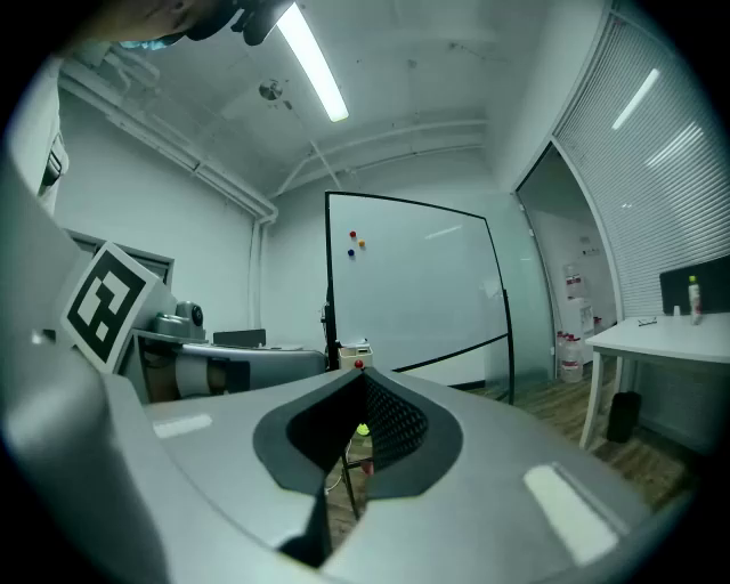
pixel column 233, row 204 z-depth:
2.0 m.
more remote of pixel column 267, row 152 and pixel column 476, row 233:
Pixel column 267, row 152.
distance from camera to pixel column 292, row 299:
2.4 m.
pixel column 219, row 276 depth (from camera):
1.8 m.
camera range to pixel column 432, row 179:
2.2 m.
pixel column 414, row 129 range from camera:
1.8 m.
